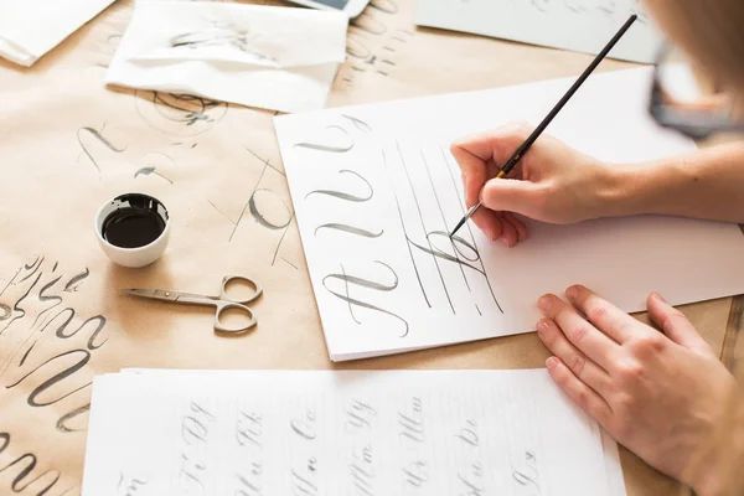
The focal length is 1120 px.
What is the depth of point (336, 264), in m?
0.786
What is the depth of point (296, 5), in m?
0.941
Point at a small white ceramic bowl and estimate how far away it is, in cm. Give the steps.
Location: (137, 252)
Endpoints: (123, 195), (143, 265)
Apparent size = √((143 - 123)² + (265 - 195)²) = 73 px
True size ≈ 4.9 cm
Depth = focal length · true size / apparent size = 1120 · 4.9 / 73 = 75.2 cm
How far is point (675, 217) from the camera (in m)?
0.833
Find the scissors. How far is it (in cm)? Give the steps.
Location: (208, 300)
Endpoints: (123, 290), (257, 298)
Apparent size = √((257 - 123)² + (298 - 290)²) = 134 px
True size ≈ 9.1 cm
Depth = focal length · true size / apparent size = 1120 · 9.1 / 134 = 76.1 cm
